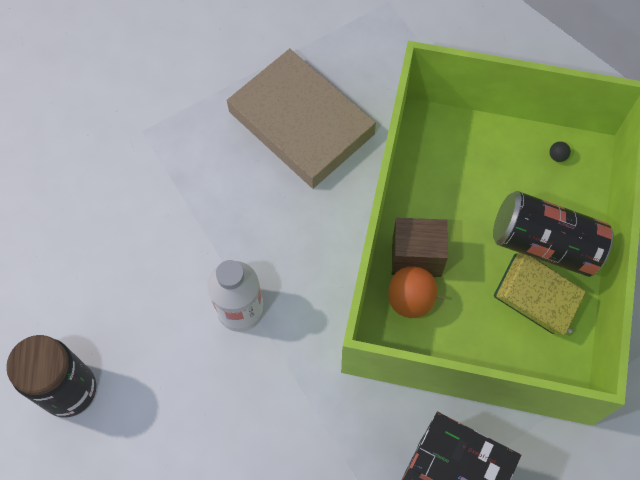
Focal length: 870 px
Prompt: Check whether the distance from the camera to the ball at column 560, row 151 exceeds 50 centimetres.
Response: yes

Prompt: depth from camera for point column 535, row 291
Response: 101.6 centimetres

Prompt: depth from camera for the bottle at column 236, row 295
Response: 97.2 centimetres

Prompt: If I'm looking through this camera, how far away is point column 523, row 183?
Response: 113.5 centimetres

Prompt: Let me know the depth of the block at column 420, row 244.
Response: 103.3 centimetres

